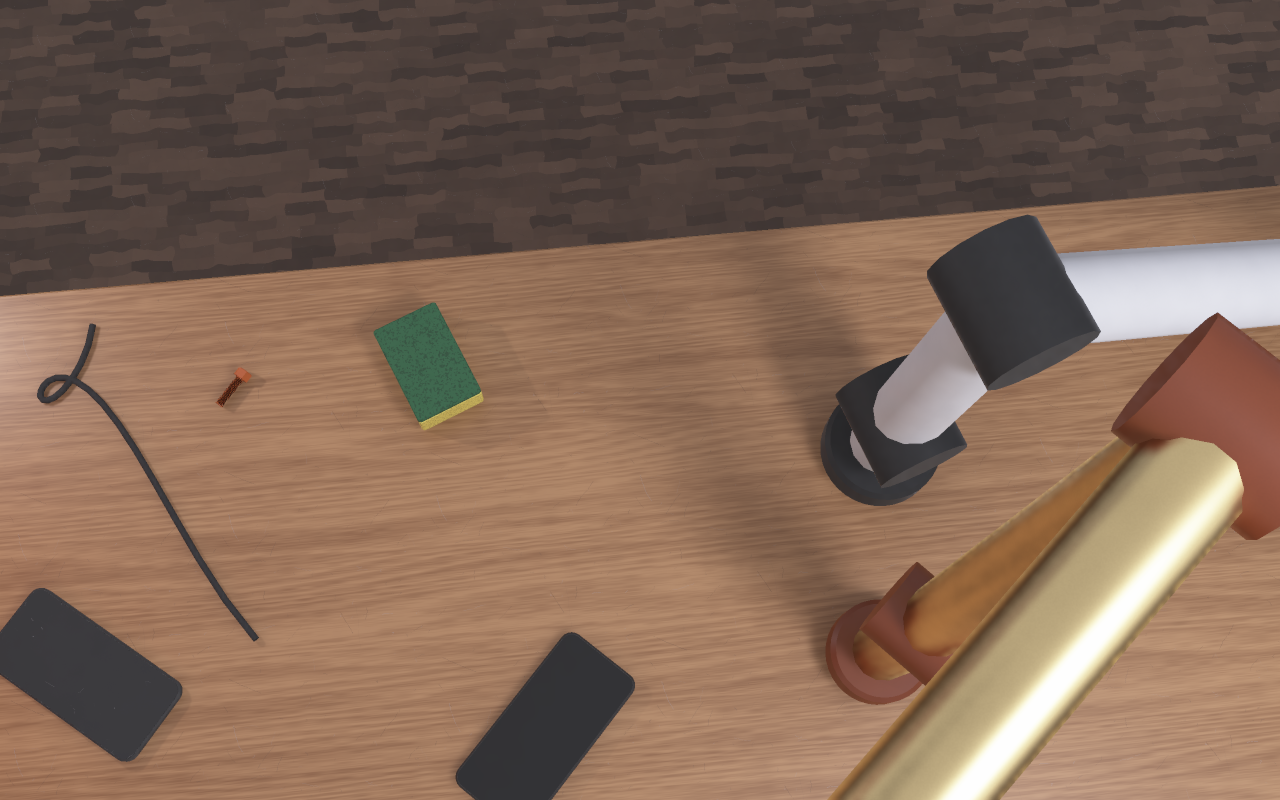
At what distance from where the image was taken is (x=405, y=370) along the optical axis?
46.41 inches

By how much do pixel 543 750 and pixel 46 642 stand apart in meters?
0.422

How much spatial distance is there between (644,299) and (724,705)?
36.5 cm

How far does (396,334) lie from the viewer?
3.896 ft

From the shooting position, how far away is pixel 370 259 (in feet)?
7.043

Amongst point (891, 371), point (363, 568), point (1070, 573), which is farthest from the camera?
point (363, 568)

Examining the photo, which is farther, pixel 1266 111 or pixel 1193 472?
pixel 1266 111

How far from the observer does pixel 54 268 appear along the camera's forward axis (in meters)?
2.130

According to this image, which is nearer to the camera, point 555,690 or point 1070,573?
point 1070,573

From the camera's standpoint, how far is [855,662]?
1118 millimetres

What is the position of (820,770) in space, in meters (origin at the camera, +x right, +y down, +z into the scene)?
(0.149, 0.306, 1.129)

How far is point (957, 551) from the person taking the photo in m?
1.182

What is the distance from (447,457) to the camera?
1.194 metres

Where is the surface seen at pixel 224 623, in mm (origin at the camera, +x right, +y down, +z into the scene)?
(-349, 188, 1150)

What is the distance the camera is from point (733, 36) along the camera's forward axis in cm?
226.9

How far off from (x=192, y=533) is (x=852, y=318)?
60.8 centimetres

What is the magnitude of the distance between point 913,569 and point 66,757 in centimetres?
70.1
